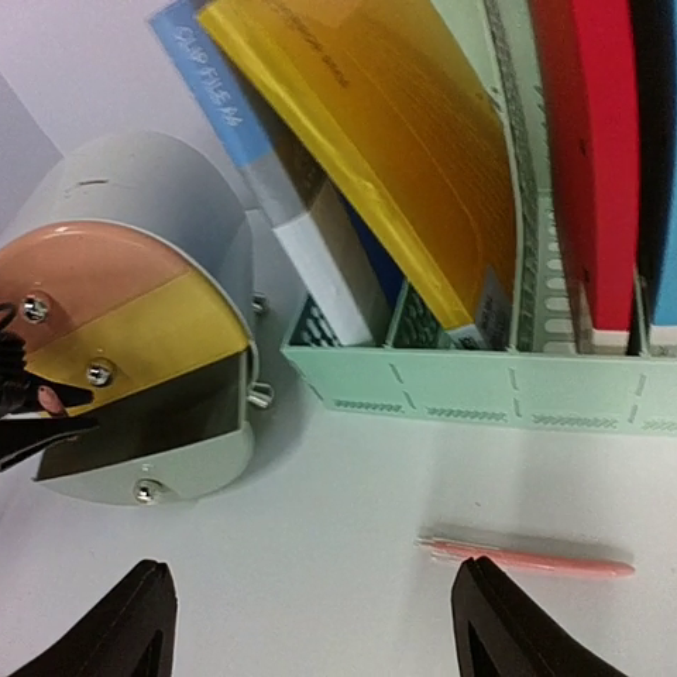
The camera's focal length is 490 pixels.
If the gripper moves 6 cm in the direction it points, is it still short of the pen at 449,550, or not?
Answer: yes
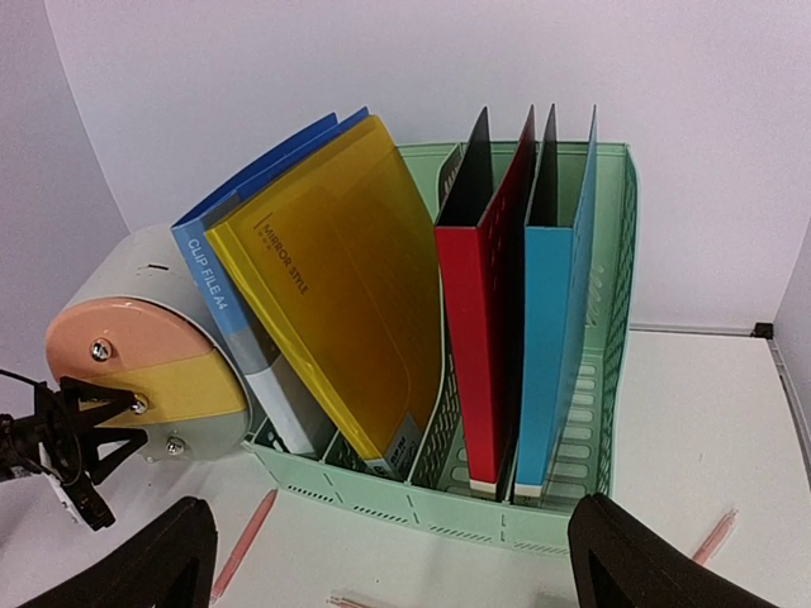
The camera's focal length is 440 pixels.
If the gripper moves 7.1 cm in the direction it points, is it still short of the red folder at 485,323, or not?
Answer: yes
